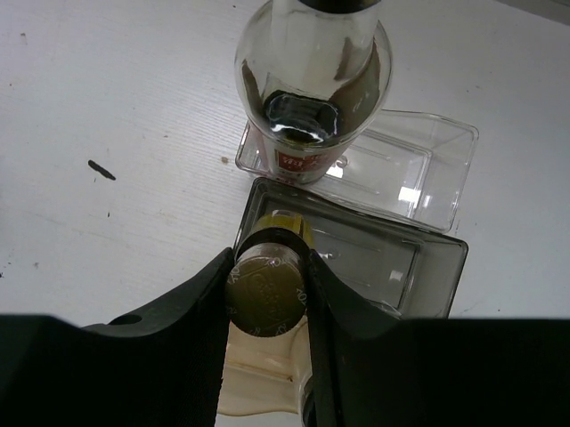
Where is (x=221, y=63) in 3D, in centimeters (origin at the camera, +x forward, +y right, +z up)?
(30.8, -5.7, 13.8)

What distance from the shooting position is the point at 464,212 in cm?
31.4

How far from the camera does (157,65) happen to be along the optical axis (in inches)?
12.06

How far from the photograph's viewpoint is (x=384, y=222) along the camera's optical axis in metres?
0.270

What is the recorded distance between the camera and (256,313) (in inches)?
4.53

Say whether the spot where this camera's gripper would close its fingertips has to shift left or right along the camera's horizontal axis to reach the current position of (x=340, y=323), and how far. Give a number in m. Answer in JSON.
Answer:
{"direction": "right", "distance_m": 0.018}

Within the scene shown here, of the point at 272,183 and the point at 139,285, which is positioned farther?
the point at 139,285

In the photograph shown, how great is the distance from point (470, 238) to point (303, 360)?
18.4 centimetres

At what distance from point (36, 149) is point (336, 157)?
27.1cm

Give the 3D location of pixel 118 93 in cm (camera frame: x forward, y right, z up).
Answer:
(30.5, -14.8, 11.0)

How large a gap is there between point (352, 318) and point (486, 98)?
31.9 centimetres

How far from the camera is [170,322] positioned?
2.87 inches

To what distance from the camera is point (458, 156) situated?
1.029 feet

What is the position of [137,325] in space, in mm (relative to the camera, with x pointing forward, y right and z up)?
(70, -30, -22)

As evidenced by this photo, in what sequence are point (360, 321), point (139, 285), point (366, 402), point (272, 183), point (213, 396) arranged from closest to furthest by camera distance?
point (366, 402) → point (360, 321) → point (213, 396) → point (272, 183) → point (139, 285)

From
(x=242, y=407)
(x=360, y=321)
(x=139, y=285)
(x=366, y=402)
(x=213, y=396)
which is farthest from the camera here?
(x=139, y=285)

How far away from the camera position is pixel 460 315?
31.3 cm

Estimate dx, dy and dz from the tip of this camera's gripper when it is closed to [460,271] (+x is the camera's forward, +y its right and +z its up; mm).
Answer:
(97, 131, -21)

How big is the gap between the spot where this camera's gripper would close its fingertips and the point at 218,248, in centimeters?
16.6

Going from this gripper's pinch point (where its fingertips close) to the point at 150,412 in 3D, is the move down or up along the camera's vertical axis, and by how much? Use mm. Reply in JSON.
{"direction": "down", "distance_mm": 20}

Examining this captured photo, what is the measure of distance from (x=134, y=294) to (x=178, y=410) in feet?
0.836

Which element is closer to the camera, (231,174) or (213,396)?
(213,396)

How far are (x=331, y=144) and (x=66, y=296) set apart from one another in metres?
0.281

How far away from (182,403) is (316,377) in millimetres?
40

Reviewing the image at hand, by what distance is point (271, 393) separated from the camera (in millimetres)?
303

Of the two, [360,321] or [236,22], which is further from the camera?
[236,22]

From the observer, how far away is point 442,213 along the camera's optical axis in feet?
1.026
